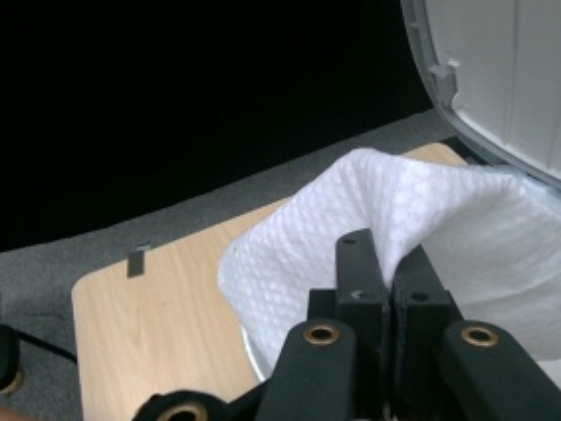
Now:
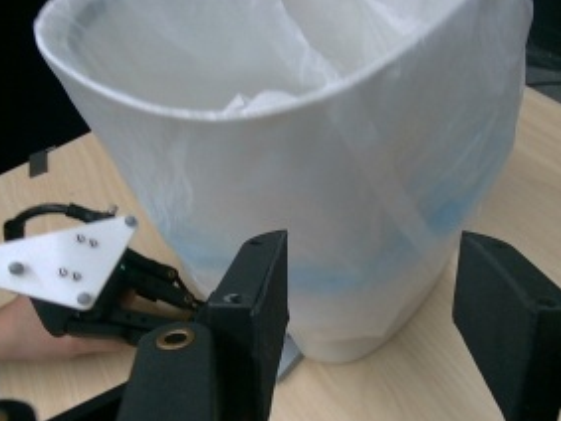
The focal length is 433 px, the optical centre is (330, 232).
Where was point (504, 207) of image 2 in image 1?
hidden
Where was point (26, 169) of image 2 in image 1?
[125, 267]
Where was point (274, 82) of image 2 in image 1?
hidden
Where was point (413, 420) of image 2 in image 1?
out of view
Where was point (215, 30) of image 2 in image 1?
hidden
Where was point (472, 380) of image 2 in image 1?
out of view
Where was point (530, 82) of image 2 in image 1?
out of view
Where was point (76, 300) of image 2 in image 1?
out of view
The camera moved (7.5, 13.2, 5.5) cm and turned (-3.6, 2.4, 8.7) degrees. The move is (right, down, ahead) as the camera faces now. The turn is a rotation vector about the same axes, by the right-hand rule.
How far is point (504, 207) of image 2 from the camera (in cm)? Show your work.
Same point in image 1: hidden, so can't triangulate
Depth by eye ≈ 39.6 cm
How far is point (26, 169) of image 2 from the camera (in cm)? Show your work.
Same point in image 1: (125, 267)
Lens distortion: small
Without the rotation = (125, 267) rotated by (3.6, -2.4, -8.7) degrees = (109, 273)
Shift in y = 273 - 169 = 104 px
Pixels from centre = 273 - 232 = 41 px
Depth = (focal length · move down - pixels from centre · move ahead) / shift = (433 · 13.2 - 41 · 5.5) / 104 = (5715.6 - 225.5) / 104 = 5490.1 / 104 = 52.8 cm
